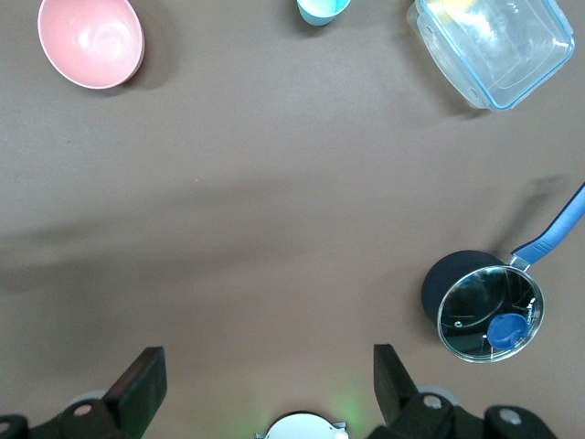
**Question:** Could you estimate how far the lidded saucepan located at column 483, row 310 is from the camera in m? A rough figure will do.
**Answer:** Somewhere near 0.59 m.

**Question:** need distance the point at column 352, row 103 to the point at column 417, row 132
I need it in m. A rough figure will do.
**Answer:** Somewhere around 0.11 m.

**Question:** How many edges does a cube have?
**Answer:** Twelve

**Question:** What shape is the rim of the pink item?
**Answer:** Rounded, like an oval

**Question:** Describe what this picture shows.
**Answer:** A robot gripper's two dark fingers reach over a grey-brown surface with a pink bowl, a light blue cup, a clear container and a small dark blue pan with a glass lid.

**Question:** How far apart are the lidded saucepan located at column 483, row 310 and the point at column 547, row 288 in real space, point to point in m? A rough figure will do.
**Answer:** About 0.16 m, straight-line.

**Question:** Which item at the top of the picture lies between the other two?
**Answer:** The light blue cup

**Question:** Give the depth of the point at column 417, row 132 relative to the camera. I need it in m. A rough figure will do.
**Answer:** It's about 0.56 m away.

